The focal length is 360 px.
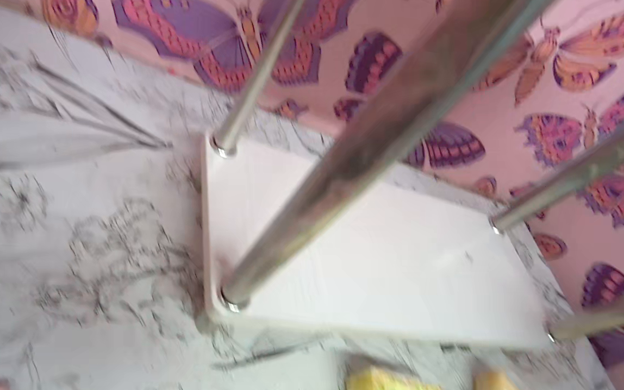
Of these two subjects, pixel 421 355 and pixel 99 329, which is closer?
pixel 99 329

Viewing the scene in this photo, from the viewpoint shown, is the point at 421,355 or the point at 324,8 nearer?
the point at 421,355

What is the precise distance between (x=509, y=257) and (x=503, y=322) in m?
0.14

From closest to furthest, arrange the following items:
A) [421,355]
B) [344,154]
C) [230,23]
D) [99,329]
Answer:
[344,154]
[99,329]
[421,355]
[230,23]

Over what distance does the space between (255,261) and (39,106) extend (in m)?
0.30

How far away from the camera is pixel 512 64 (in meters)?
0.64

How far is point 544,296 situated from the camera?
0.71m

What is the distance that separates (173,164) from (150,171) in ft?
0.10

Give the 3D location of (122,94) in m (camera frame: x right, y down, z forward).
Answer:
(-0.241, -0.118, 0.439)

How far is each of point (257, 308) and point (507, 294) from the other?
0.36 meters

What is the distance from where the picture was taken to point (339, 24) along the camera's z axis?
1.726ft

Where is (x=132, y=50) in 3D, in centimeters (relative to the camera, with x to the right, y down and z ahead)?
(-24.5, -18.2, 47.7)

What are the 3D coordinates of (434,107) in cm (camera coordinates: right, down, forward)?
(4.7, -3.2, 16.4)

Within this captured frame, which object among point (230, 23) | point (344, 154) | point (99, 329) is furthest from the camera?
point (230, 23)

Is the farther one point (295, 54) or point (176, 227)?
point (295, 54)

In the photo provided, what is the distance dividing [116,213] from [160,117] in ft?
0.53

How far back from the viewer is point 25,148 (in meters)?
0.32

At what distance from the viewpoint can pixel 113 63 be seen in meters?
0.47

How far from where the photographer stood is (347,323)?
1.091 feet

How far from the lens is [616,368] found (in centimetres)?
71.9

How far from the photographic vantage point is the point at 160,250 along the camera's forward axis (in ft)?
1.11

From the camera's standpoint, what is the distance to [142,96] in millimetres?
457

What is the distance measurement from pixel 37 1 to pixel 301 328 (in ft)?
1.53
